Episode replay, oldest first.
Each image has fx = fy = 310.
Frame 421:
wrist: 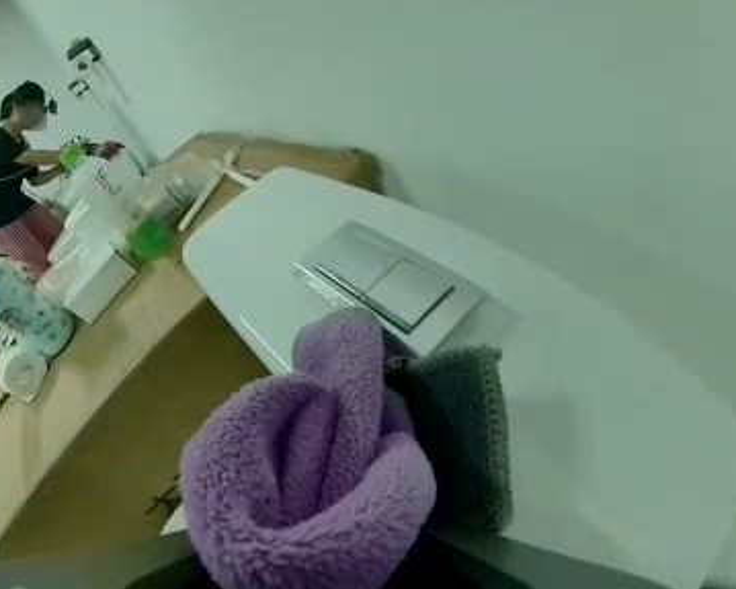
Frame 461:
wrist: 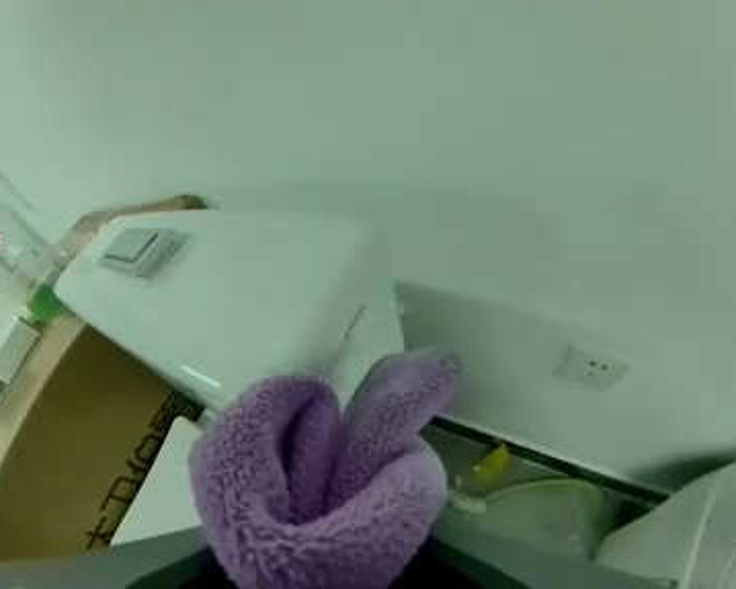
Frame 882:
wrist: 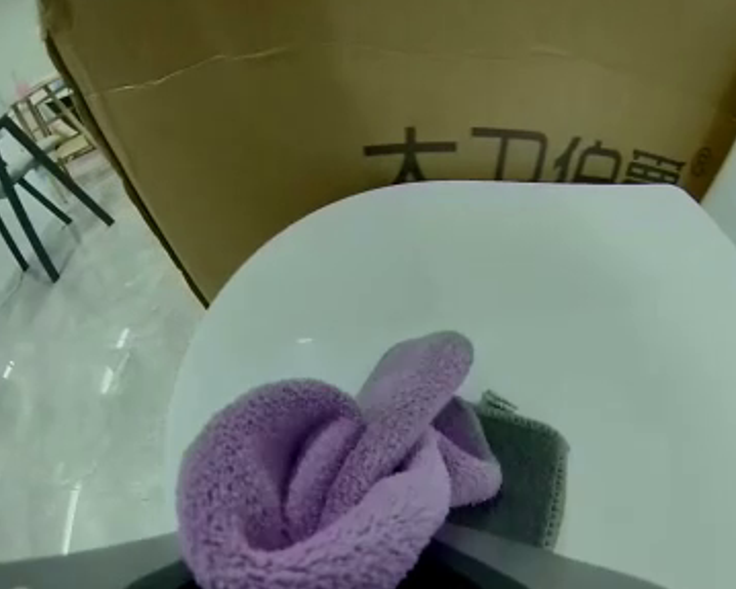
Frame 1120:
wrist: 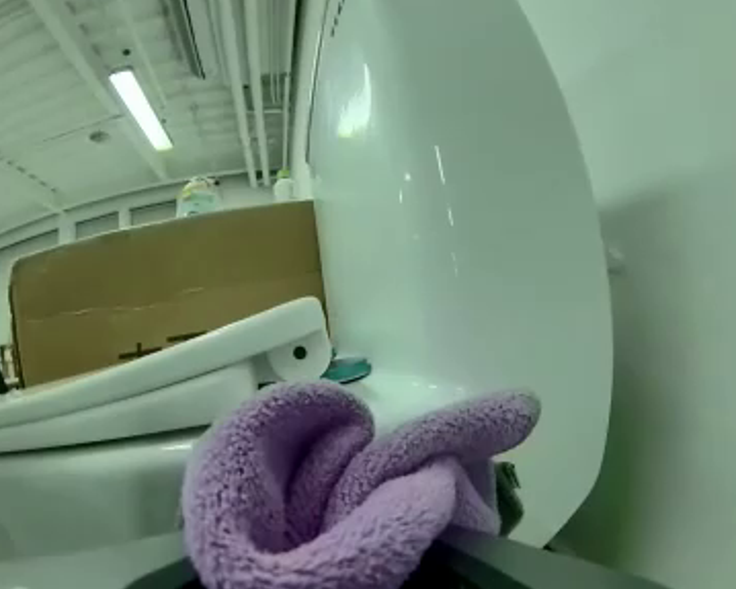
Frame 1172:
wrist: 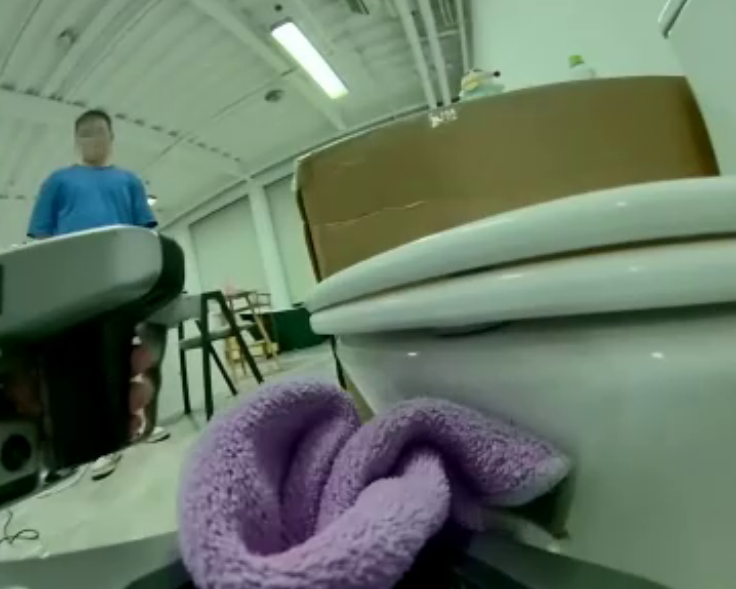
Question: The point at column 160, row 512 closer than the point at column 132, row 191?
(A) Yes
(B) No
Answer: A

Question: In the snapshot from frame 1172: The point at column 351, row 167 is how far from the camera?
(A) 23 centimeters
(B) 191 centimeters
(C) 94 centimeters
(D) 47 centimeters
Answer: D

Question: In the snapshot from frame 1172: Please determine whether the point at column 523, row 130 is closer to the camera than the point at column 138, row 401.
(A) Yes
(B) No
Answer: B

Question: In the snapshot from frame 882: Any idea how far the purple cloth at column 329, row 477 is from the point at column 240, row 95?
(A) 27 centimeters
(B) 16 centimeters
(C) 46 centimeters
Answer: A

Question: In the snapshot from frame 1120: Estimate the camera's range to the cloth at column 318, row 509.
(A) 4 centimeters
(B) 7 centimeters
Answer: B

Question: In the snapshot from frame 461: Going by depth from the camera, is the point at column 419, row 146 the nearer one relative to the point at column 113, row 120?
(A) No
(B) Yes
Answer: B

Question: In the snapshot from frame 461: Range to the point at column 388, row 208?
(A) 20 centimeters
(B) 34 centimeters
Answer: B

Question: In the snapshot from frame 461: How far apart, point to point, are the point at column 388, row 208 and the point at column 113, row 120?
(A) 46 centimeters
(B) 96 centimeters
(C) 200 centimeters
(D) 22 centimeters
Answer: A

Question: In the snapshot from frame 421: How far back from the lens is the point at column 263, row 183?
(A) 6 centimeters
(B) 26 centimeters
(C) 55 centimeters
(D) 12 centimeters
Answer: B

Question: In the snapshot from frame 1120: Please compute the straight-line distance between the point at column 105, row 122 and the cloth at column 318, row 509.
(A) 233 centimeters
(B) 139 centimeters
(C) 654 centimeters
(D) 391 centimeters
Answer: D

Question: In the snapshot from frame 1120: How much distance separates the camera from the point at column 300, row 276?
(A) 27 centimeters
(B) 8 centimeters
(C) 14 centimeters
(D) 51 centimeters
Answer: D

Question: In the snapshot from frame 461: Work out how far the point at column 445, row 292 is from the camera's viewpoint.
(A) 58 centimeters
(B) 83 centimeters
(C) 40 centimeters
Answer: C

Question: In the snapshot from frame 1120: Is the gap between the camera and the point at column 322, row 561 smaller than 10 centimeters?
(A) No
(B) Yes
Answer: B

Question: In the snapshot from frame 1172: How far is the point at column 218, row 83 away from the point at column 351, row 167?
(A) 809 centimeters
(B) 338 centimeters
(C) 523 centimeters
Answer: B

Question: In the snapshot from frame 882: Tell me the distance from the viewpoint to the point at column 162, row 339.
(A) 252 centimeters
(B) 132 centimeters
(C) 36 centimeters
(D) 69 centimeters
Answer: D

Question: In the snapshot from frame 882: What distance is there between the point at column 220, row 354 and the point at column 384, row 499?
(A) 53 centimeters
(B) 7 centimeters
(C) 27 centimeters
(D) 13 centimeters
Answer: D

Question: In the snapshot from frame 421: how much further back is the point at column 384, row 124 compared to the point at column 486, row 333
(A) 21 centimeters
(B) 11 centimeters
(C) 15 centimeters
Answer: A

